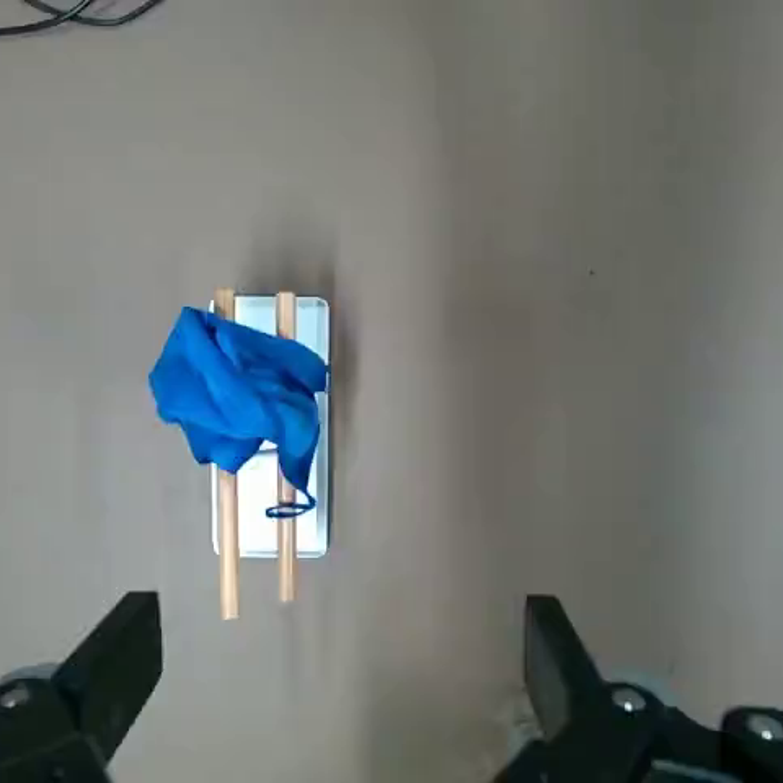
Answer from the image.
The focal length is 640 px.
How much lateral travel brings the tool tip in line with the rag located at (x=238, y=392)? Give it in centimetres. Round it. left 9cm
how far do the fingers have to go forward to get to the rack located at (x=229, y=547)
Give it in centimetres. Round it. roughly 31cm
From the wrist camera, does the rack located at (x=229, y=547) show up left or right of the gripper? left
how far forward along the gripper's axis is the rag located at (x=238, y=392) relative to the finger tips
Give it in centimetres. Round it. roughly 25cm
in the cam frame, jaws up or down toward the rag located at (x=238, y=392) up
